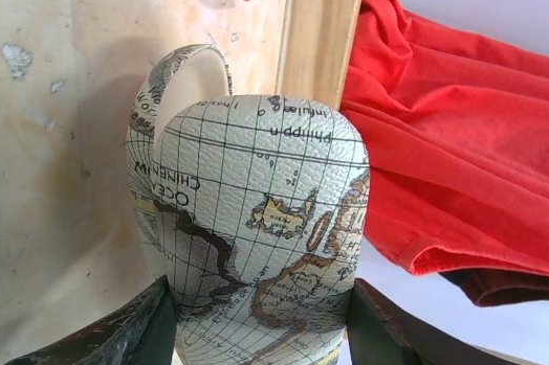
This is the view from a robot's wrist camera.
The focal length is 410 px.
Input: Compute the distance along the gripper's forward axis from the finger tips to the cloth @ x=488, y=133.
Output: 25 cm
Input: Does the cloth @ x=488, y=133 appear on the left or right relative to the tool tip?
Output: right
